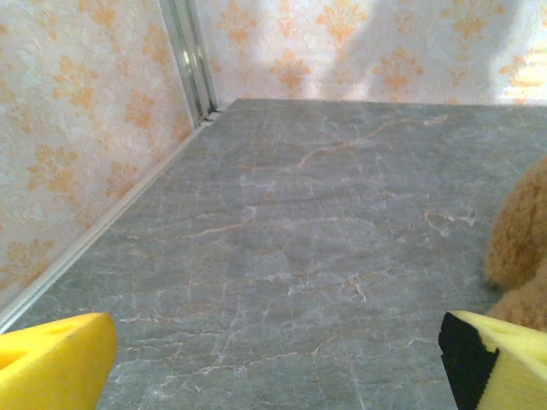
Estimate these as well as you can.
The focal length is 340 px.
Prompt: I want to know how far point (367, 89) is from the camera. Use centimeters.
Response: Approx. 44.9cm.

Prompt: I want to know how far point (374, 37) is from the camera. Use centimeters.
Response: Approx. 40.9cm.

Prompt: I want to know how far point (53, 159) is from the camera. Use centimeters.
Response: Approx. 33.5cm.

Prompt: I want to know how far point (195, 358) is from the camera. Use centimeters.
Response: Approx. 19.9cm.

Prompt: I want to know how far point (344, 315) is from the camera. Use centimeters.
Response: Approx. 20.9cm.

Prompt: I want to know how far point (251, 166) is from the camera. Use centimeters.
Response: Approx. 35.6cm.

